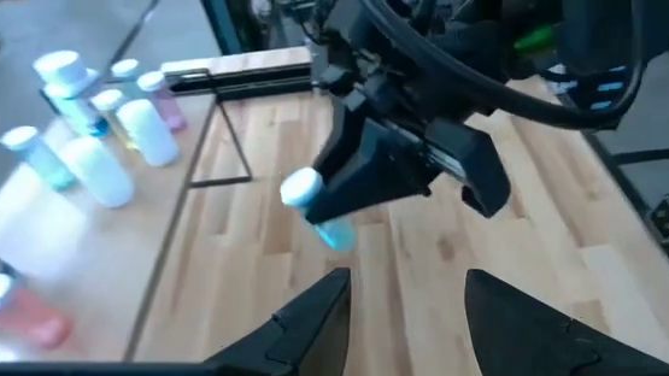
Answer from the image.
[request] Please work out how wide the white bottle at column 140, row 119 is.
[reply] about 0.034 m
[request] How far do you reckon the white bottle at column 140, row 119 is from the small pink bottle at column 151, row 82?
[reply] about 0.060 m
